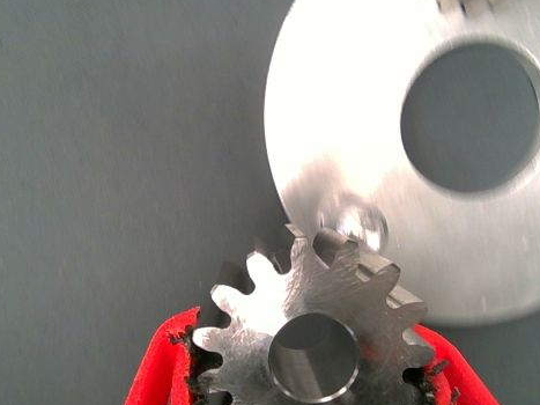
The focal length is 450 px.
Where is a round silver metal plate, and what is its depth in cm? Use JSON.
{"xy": [488, 256], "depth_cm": 15.6}
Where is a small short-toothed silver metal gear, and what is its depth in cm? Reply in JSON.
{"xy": [309, 395], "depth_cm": 7.9}
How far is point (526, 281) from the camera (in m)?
0.16
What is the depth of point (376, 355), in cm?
7.7
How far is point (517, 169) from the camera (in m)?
0.16
